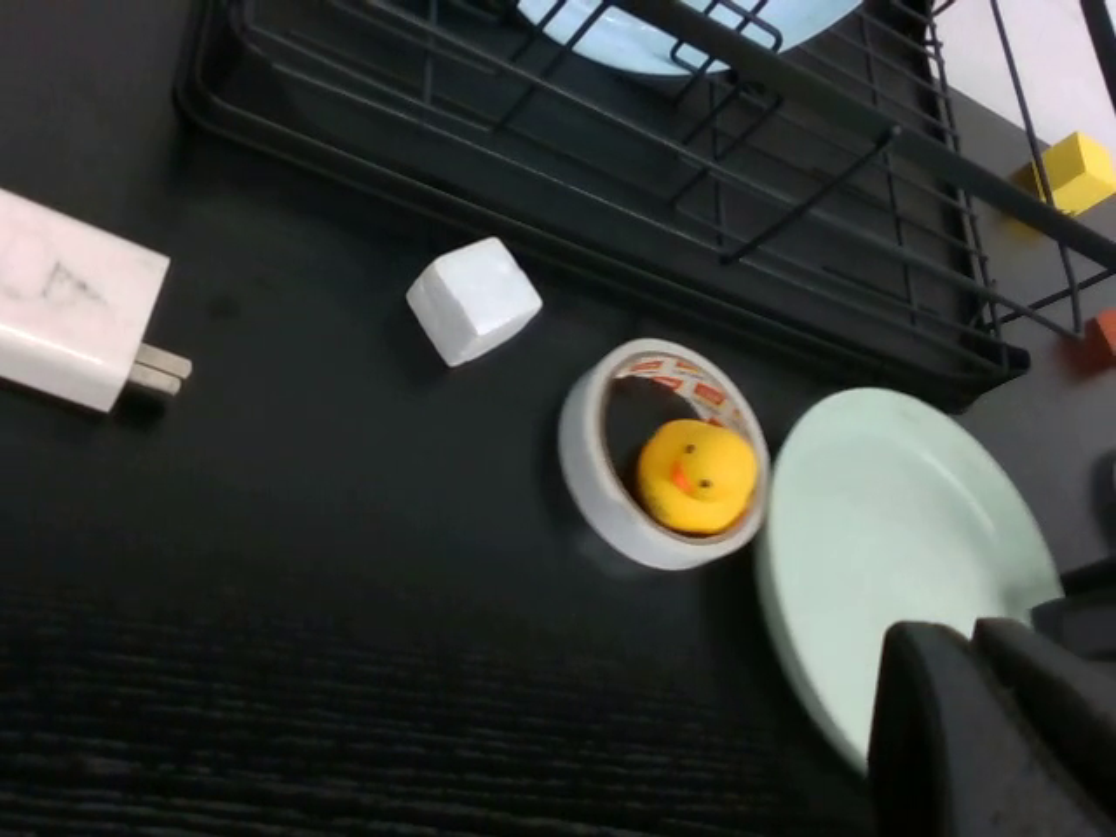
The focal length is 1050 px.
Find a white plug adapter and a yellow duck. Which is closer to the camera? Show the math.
White plug adapter: at (79, 286), depth ≈ 30.2 cm
Yellow duck: at (694, 471), depth ≈ 40.0 cm
Compare the depths: 30.2 < 40.0
Answer: white plug adapter
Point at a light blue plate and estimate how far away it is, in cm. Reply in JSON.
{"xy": [621, 42], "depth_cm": 48.1}
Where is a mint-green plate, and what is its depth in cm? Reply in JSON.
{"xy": [897, 522], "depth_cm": 51.2}
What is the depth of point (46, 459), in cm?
30.5
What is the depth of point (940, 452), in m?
0.541
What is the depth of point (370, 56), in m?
0.424
